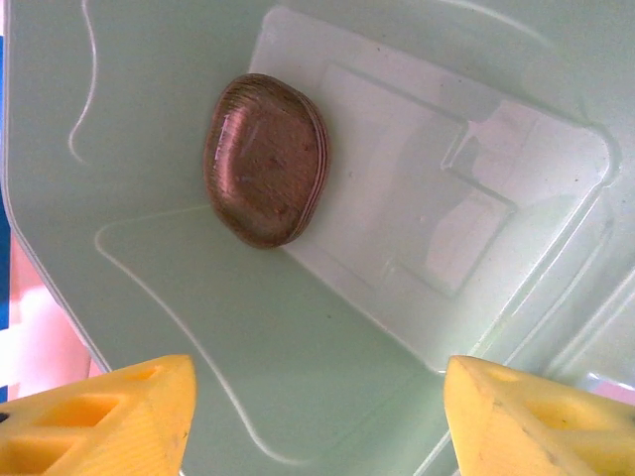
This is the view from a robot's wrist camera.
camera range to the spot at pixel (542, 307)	254 mm
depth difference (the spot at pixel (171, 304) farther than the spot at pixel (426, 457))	47 mm
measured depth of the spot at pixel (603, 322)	234 mm
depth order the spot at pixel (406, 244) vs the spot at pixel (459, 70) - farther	the spot at pixel (406, 244)
